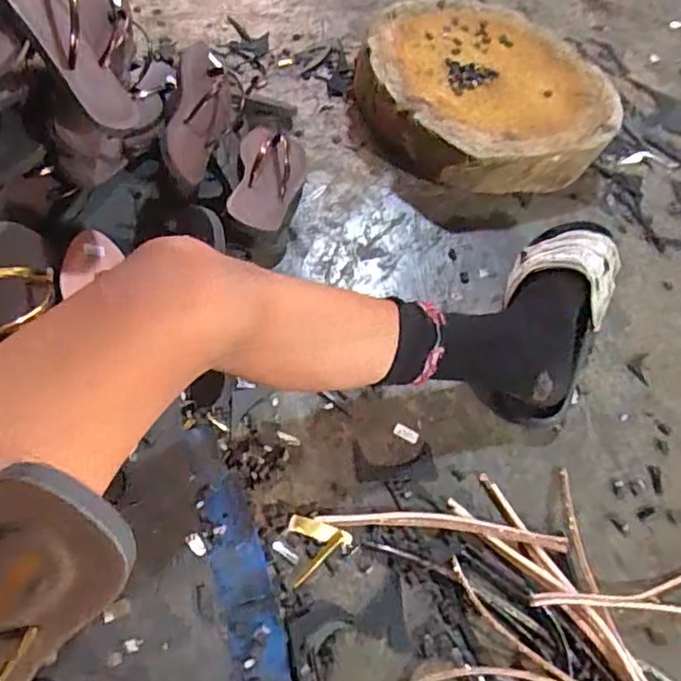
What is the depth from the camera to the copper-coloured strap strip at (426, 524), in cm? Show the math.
Edges: (319, 517), (567, 540)
Physical span across the line of sight ≈ 23.3 cm
Apparent span = √((567 − 319)² + (540 − 517)²) = 249 px
Focal length ≈ 610 px
Depth = focal length × physical span ÷ apparent span = 610 × 23.3 ÷ 249 = 57.1 cm
